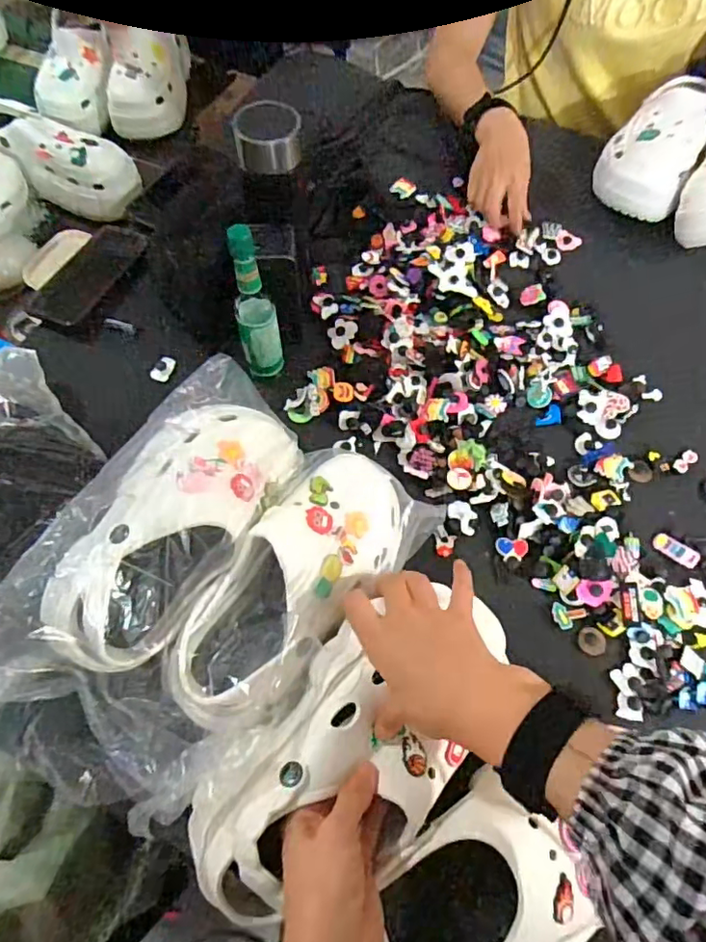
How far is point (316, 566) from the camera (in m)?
0.411
